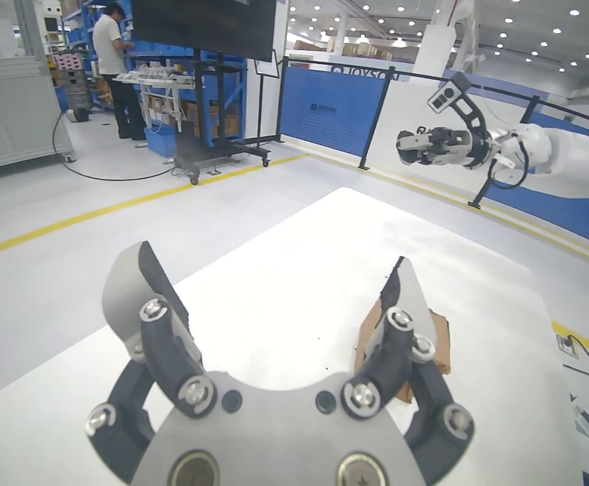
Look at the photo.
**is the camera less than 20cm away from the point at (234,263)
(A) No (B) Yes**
(A) No

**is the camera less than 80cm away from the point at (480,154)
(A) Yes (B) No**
(A) Yes

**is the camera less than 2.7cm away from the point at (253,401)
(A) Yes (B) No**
(B) No

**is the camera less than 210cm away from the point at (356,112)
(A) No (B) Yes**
(A) No

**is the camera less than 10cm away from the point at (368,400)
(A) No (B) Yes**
(B) Yes

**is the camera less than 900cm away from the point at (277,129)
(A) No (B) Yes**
(B) Yes

